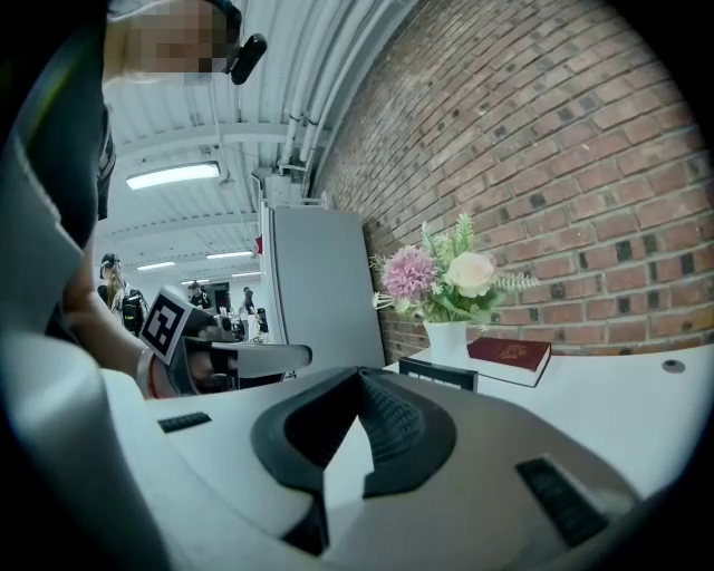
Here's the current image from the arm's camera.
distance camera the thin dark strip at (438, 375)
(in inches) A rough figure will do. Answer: 7 inches.
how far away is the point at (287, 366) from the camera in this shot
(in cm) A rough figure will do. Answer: Its depth is about 15 centimeters.
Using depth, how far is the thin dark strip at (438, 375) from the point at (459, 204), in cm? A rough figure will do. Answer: They're about 55 centimeters apart.
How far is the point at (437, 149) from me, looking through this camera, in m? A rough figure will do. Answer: It's roughly 0.51 meters from the lens.
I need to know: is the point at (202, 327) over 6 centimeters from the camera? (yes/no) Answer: Yes.
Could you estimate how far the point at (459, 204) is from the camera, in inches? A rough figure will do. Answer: Approximately 20 inches.
